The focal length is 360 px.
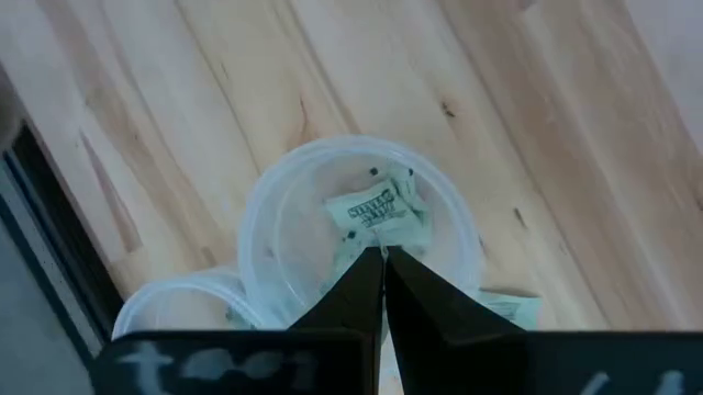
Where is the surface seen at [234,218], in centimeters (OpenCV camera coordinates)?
(-8.5, 1.3, 25.2)

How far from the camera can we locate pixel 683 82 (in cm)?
17.8

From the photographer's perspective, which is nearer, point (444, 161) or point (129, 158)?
point (444, 161)

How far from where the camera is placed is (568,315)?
207 mm

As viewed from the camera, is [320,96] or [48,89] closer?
[320,96]

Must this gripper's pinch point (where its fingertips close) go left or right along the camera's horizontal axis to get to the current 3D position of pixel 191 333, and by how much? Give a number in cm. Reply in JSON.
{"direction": "left", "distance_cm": 2.7}

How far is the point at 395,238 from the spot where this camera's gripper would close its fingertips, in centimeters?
10.3

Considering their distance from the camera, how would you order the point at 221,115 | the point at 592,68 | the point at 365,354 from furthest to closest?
the point at 221,115 → the point at 592,68 → the point at 365,354

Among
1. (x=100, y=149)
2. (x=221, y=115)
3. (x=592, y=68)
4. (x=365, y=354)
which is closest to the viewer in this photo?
(x=365, y=354)

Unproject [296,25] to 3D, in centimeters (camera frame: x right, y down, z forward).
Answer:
(-3.7, -11.0, 22.2)

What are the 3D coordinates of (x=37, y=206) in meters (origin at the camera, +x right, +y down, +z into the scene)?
(-0.256, 0.005, 0.284)

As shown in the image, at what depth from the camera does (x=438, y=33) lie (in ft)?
0.66

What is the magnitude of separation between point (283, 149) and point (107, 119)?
149mm

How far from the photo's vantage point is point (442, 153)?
20.8 cm

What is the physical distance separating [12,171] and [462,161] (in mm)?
346

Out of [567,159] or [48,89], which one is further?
[48,89]

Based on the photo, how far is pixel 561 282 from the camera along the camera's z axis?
0.671 ft

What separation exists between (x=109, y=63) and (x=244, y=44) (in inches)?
4.43

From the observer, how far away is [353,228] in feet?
0.70

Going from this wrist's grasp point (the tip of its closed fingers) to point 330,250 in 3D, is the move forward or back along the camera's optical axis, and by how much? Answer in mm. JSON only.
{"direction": "forward", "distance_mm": 111}

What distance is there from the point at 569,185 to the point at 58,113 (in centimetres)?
36.8

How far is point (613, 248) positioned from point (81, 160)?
0.38m

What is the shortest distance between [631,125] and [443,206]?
106 mm

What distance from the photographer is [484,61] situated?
197mm

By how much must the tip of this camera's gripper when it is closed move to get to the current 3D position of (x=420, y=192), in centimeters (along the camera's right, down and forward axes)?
(2.8, -2.4, 9.9)

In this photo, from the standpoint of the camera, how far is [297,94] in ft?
0.75

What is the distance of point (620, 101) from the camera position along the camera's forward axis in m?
0.18
